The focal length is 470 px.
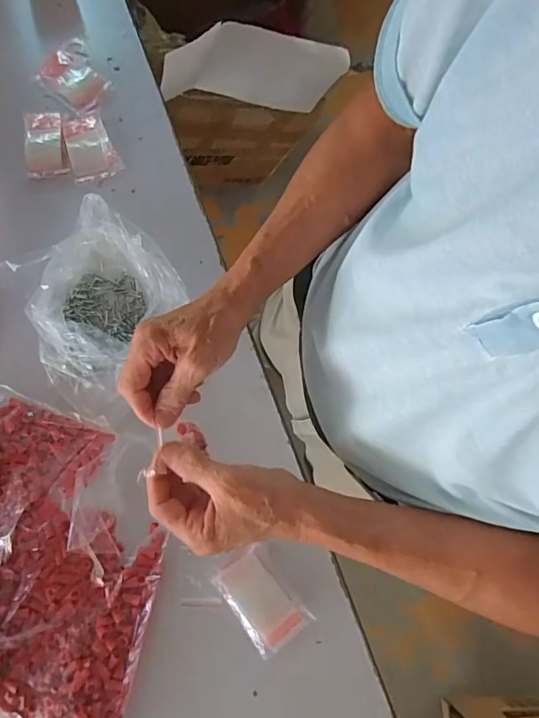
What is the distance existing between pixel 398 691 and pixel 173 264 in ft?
4.260

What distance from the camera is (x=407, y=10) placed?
1.033ft

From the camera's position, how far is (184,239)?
2.199 ft

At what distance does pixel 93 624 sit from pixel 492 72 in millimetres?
630

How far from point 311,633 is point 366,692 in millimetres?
88

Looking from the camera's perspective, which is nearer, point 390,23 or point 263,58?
point 390,23

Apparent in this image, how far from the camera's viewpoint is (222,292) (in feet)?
1.267

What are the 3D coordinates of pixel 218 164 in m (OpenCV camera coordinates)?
(-0.165, -0.569, 1.322)

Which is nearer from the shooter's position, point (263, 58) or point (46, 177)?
point (46, 177)

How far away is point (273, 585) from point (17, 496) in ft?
1.089

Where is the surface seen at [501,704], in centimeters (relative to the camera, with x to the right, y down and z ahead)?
(54.0, 83.6, 130.5)

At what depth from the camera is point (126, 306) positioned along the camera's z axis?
0.637m

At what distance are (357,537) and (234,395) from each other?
30.5 cm

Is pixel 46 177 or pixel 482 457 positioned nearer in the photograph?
pixel 482 457

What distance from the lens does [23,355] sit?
1.975ft

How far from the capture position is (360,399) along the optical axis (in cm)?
37.8

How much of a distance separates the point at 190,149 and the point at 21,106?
1.447ft

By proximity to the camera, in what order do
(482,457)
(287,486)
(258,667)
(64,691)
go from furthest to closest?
(258,667), (64,691), (287,486), (482,457)

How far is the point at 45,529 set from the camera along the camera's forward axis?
1.845 ft

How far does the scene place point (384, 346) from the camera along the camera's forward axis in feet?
1.117

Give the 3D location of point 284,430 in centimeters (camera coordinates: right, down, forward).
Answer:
(1.0, 9.1, 64.6)

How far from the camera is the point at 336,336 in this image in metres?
0.401

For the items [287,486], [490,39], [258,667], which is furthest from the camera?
[258,667]
